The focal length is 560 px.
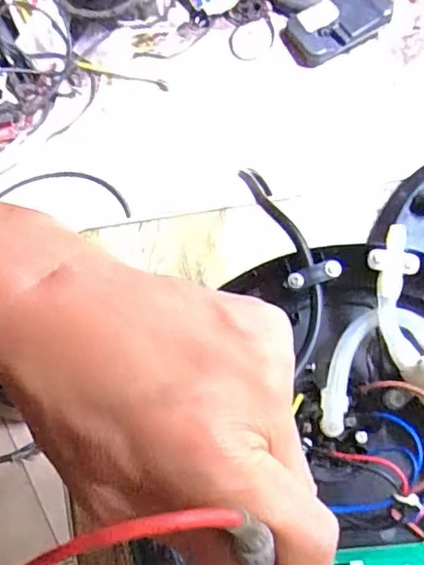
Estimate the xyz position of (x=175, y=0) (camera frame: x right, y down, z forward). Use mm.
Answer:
(-64, -470, 1022)

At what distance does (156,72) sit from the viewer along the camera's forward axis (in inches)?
39.81

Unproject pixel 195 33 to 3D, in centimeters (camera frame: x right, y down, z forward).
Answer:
(-3.0, -42.2, 103.6)

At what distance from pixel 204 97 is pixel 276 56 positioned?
0.472 feet

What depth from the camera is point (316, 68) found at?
104.7 centimetres

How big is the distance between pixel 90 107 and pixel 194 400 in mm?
925

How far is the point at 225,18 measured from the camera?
105.7 cm

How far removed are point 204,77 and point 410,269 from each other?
0.830 m

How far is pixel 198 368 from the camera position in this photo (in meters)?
0.157

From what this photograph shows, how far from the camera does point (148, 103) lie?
1014mm

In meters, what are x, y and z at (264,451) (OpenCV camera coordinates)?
(0.015, 0.048, 0.151)

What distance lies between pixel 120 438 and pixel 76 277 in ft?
0.191

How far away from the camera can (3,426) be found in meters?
0.755

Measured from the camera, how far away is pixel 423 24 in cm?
106.4

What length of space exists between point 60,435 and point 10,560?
2.131ft

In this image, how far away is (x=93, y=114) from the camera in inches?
39.39

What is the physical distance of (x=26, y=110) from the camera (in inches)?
38.06
